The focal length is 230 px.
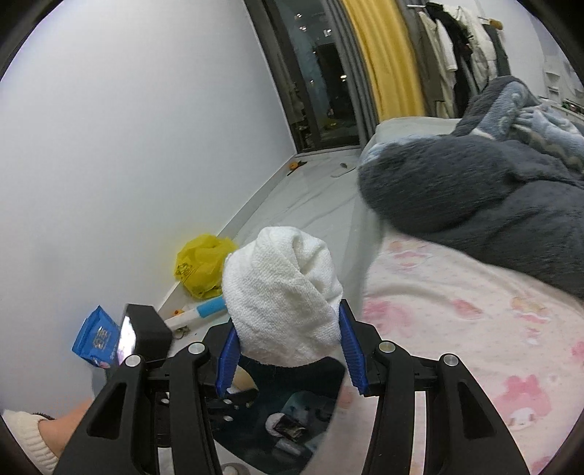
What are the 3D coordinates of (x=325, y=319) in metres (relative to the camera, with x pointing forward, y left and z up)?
(0.100, -0.016, -0.034)

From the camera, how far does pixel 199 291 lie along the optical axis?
91.3 centimetres

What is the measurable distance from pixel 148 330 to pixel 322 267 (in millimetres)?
127

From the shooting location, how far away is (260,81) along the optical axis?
1.593 m

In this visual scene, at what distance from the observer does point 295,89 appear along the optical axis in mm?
1864

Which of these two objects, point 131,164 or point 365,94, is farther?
point 365,94

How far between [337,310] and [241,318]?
0.152 ft

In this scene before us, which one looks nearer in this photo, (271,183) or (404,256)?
(404,256)

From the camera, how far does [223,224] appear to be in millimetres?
1274

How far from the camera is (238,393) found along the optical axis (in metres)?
0.199

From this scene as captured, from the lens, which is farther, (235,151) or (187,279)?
(235,151)

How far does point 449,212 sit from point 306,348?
0.207 metres

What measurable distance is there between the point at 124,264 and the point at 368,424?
94.3 centimetres

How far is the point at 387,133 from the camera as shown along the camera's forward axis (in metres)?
0.729

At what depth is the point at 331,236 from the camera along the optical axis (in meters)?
1.061

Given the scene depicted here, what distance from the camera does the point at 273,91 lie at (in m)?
1.816

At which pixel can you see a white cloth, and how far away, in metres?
(281, 292), 0.097 metres

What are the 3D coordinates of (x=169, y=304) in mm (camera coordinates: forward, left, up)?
(892, 551, -262)
